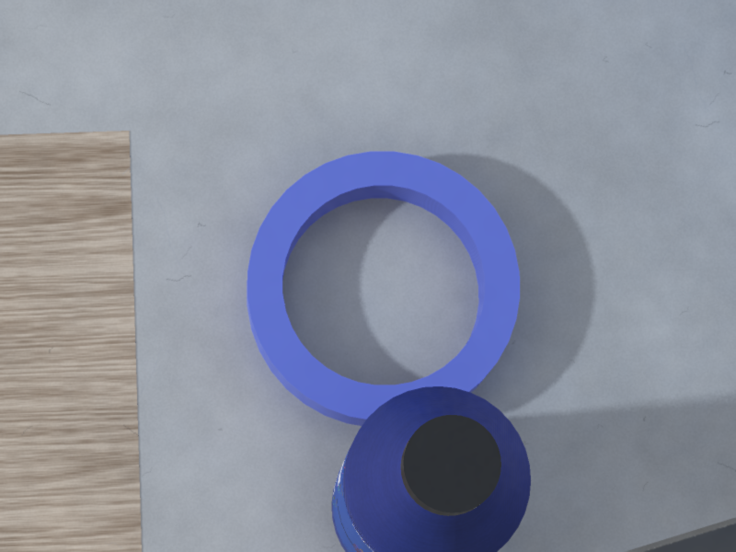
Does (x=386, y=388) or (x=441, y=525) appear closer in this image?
(x=441, y=525)

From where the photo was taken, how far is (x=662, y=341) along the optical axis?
0.909 m

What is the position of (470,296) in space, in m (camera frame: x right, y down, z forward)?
(0.039, 0.008, 0.908)

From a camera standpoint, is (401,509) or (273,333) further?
(273,333)

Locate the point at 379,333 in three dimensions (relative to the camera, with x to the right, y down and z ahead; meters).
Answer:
(0.004, 0.022, 0.904)

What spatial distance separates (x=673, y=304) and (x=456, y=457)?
216 mm

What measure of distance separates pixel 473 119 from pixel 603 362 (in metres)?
0.107

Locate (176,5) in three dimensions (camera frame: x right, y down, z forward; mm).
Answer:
(-75, -105, 922)

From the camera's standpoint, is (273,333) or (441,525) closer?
(441,525)

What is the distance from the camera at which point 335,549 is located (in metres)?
0.889

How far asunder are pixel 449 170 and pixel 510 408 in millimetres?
94

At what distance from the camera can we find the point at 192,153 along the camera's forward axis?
912 mm

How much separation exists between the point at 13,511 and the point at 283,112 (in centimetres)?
18.4

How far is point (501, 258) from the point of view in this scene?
0.887 m

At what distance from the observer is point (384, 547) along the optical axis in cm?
76.5

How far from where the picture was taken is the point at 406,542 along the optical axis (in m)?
0.757

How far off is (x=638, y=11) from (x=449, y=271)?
129 millimetres

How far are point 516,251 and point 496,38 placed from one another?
3.36 inches

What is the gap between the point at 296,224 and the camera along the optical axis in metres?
0.885

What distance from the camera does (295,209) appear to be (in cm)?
88.6

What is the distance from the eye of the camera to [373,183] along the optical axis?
889 millimetres
